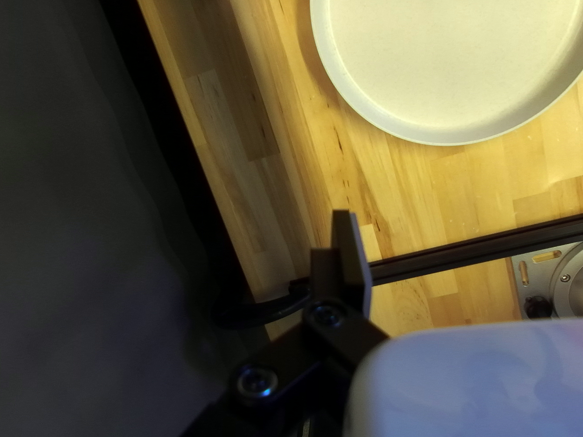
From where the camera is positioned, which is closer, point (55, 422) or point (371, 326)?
point (371, 326)

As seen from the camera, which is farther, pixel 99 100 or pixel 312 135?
pixel 99 100

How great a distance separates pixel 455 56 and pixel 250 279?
0.31 metres

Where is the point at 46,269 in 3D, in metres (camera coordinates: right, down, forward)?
(-0.207, 0.043, 0.392)

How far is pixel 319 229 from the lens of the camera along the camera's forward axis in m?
0.49

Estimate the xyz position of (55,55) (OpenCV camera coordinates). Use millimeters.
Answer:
(-239, -166, 473)

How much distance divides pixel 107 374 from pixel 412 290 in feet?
1.05

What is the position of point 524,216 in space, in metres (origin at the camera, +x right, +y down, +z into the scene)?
(0.235, -0.002, 0.463)

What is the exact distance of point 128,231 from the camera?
51.8 cm

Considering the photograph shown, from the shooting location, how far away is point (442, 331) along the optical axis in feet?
0.26

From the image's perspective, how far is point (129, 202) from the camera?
20.92 inches

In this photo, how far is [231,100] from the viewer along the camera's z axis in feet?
1.50

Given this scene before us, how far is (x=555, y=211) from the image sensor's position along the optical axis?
0.46 metres

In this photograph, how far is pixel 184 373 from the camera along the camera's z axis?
541mm

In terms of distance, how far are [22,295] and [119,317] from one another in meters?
0.12

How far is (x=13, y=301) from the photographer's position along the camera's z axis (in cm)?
35.3

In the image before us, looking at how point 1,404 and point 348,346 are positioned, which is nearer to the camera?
point 348,346

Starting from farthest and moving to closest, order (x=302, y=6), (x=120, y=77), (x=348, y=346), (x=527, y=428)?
(x=120, y=77), (x=302, y=6), (x=348, y=346), (x=527, y=428)

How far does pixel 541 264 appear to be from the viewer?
470mm

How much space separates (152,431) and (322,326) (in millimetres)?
437

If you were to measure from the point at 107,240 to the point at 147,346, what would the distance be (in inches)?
4.75

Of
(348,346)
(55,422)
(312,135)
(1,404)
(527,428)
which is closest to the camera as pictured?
(527,428)

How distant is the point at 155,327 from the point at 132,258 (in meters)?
0.08
